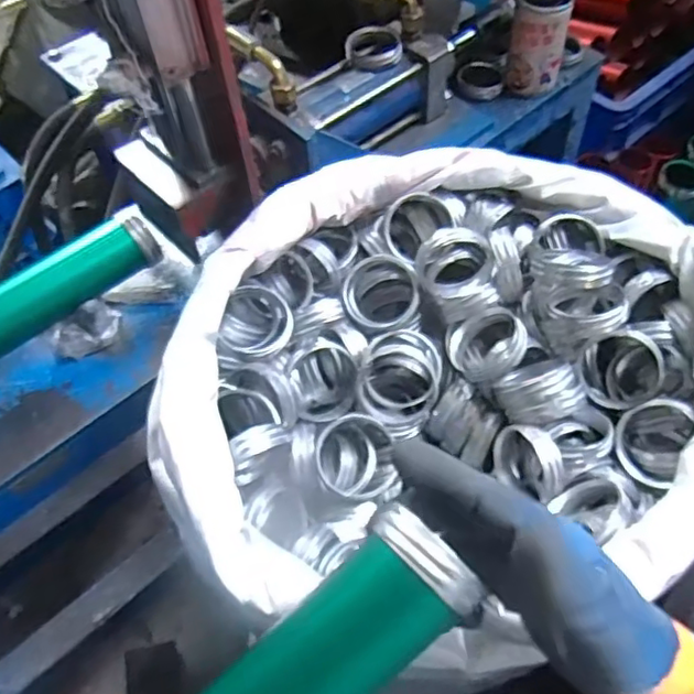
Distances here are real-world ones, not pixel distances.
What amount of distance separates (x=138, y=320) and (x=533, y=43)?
529 mm

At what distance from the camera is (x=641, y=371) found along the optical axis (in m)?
0.492

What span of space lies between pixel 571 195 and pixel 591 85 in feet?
1.424

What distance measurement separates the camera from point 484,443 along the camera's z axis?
0.482 meters

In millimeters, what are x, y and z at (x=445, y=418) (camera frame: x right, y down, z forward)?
(74, 53, 483)

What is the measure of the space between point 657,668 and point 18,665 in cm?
77.4

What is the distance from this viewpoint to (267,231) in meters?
0.504

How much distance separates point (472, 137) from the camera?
74.3cm

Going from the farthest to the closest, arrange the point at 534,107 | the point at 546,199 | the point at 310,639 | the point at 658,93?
the point at 658,93
the point at 534,107
the point at 546,199
the point at 310,639

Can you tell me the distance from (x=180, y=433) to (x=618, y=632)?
0.868 ft

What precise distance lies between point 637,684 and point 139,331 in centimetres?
49.6

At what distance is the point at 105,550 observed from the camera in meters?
1.041

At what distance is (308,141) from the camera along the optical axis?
1.964ft

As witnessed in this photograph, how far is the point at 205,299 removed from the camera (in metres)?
0.457

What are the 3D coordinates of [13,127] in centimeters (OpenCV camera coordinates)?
(-66.6, -44.2, 134.4)

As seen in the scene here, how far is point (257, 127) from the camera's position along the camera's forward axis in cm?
63.5

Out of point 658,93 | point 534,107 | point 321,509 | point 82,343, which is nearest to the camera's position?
point 321,509

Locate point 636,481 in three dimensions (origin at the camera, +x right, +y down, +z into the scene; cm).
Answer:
(19.6, 9.1, 43.4)

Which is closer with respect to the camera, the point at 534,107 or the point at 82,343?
the point at 82,343

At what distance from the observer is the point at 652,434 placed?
44.9 cm

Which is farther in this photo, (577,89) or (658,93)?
(658,93)

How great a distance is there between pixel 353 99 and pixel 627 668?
566 millimetres

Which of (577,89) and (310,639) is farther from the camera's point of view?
(577,89)
